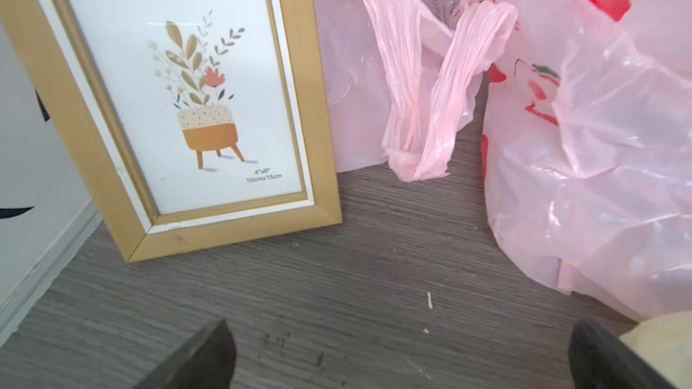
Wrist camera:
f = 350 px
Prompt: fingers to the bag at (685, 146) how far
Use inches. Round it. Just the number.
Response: 7

